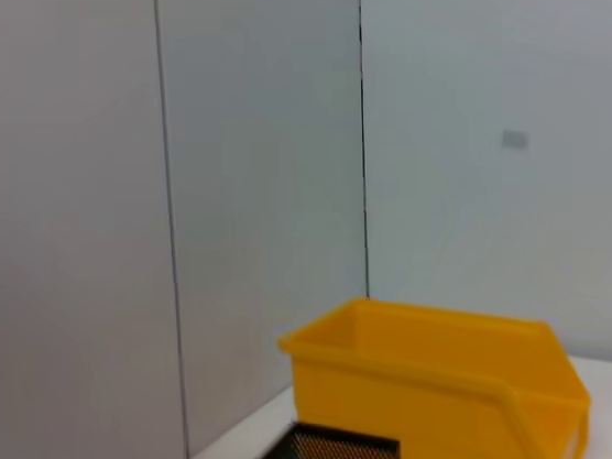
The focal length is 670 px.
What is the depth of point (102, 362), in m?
0.525
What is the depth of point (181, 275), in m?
0.601
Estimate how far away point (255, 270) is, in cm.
70.4
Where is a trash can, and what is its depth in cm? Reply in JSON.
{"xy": [435, 381], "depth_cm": 48.5}
